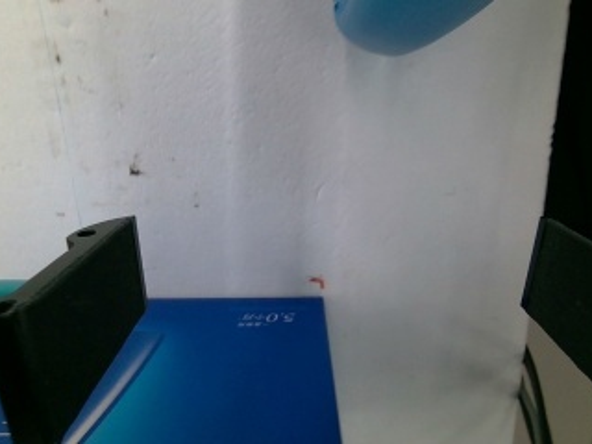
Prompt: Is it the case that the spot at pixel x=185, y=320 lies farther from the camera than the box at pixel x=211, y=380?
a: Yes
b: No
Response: a

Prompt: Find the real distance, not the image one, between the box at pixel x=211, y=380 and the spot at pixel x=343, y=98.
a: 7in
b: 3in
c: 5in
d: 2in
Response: a

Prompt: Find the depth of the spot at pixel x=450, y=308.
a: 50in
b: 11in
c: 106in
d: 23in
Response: b

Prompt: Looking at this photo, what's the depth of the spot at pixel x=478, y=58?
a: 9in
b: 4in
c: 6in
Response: a

